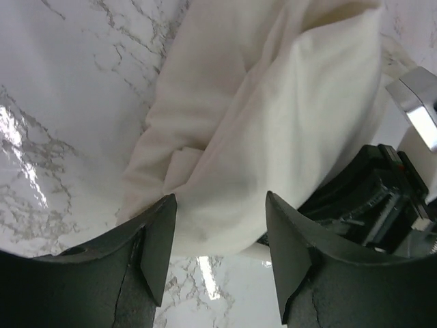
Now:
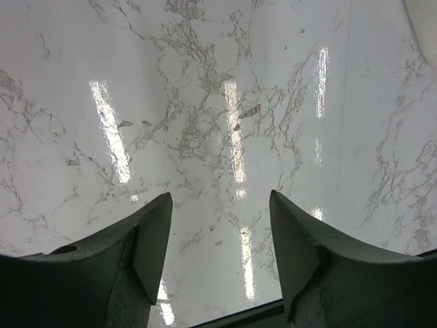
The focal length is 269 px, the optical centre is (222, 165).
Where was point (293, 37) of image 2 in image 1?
hidden
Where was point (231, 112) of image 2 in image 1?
hidden
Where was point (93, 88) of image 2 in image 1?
out of view
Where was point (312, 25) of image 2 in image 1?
hidden
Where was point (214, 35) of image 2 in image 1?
hidden
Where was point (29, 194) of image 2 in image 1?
out of view
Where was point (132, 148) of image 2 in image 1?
out of view
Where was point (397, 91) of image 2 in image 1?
hidden
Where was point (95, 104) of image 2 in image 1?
out of view
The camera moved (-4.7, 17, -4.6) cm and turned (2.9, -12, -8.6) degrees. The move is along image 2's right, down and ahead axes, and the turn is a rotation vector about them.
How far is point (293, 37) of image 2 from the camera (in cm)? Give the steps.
In image 1: hidden, so can't triangulate
Estimated depth ≈ 26.2 cm
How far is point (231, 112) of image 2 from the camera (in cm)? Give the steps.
In image 1: hidden, so can't triangulate
Estimated depth ≈ 27.6 cm
